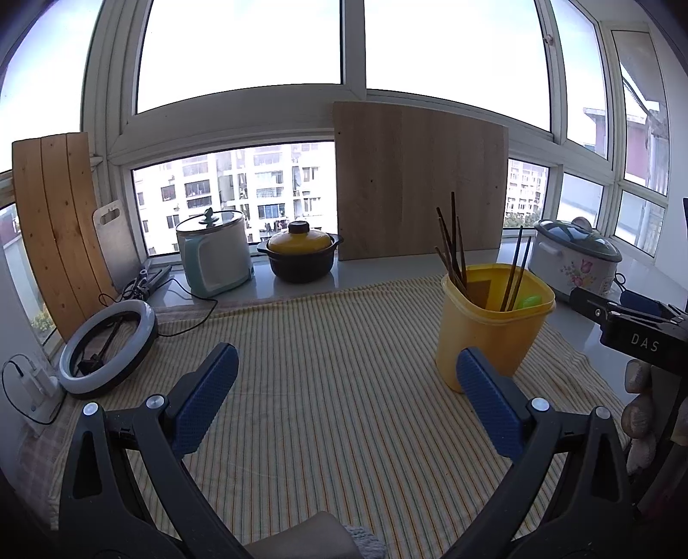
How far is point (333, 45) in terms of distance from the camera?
1.617ft

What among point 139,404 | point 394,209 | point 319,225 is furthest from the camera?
point 319,225

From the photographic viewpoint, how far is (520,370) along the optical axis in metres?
0.32

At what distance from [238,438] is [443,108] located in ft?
2.87

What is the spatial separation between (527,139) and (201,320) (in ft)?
3.56

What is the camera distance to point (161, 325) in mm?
405

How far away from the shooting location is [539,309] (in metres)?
0.23

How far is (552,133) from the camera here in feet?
2.41

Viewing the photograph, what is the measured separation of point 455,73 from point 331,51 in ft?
1.33

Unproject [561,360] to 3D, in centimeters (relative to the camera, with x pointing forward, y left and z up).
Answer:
(31.4, -36.2, -14.8)

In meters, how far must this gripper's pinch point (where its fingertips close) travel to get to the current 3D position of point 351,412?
0.20

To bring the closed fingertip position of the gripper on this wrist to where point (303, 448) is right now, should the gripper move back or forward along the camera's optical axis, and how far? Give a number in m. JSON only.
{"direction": "forward", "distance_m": 0.108}

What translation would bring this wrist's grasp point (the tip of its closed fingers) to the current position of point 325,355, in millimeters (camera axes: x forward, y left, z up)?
(244, 28, -87)

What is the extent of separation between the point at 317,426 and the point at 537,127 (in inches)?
46.45

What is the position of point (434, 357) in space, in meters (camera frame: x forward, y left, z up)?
(0.363, -0.134, -0.127)

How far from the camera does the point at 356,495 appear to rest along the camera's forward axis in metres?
0.19

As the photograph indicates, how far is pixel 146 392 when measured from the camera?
10.70 inches

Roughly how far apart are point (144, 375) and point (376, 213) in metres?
0.61

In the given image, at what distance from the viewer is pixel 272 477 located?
203mm

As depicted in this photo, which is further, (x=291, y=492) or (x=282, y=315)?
(x=282, y=315)

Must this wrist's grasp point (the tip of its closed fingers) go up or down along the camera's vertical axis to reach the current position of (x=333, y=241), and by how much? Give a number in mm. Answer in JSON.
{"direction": "up", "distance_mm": 106}

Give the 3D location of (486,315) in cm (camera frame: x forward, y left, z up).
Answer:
(23.0, -13.8, -4.2)

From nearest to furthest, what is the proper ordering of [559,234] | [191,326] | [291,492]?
[291,492] < [191,326] < [559,234]

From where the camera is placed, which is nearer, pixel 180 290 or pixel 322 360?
pixel 322 360

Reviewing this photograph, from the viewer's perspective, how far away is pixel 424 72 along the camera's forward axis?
1.958 feet

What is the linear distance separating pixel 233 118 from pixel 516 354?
2.315ft

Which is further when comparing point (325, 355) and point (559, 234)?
point (559, 234)
